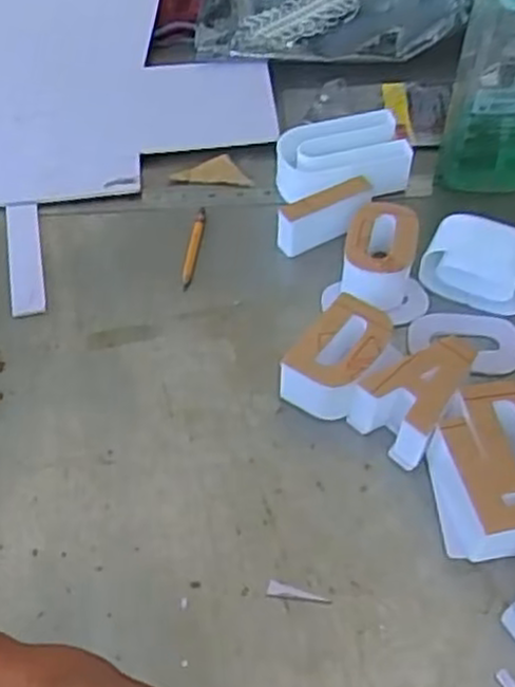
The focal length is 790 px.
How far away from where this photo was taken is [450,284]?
0.646m

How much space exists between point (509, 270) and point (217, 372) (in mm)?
237

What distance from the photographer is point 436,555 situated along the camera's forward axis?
1.703ft

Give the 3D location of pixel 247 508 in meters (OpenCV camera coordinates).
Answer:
(-0.007, 0.113, 0.539)

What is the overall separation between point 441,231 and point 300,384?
184 millimetres

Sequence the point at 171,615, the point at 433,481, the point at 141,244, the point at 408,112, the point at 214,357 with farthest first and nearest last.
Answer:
the point at 408,112 > the point at 141,244 > the point at 214,357 > the point at 433,481 > the point at 171,615

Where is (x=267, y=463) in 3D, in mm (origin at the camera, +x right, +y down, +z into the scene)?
(7, 85, 561)

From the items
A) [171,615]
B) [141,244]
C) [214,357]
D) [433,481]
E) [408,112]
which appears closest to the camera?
[171,615]

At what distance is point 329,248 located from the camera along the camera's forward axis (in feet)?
2.258

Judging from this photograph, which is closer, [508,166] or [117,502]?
[117,502]

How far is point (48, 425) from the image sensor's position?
58.0cm

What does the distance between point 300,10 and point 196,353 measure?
0.490m

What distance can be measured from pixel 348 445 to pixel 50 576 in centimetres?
22.6

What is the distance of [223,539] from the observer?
526 mm

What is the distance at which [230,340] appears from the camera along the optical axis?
626 mm

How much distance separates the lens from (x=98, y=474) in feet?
1.821

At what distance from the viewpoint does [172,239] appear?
695mm

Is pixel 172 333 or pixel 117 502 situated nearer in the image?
pixel 117 502

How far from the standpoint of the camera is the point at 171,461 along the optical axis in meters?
0.563

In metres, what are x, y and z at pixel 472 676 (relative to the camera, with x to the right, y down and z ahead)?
(0.126, 0.197, 0.477)

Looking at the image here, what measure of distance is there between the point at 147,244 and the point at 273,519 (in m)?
0.279

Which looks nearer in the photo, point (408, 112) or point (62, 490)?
point (62, 490)

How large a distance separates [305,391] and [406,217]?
0.182 metres
